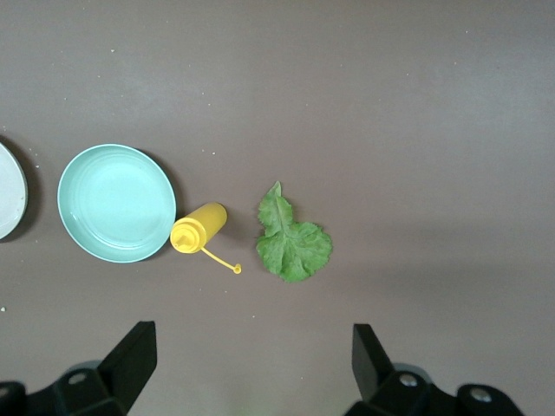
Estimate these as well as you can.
Rotate the picture so its left edge becomes the top. Is the yellow squeeze bottle at pixel (197, 227) now below or above the lettuce leaf? Answer in JSON.
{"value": "above"}
Suppose a robot labels objects in order along a horizontal pass, and the lettuce leaf gets a later label than the yellow squeeze bottle at pixel (197, 227). Did it start at the left or right? Answer in JSON.
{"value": "left"}
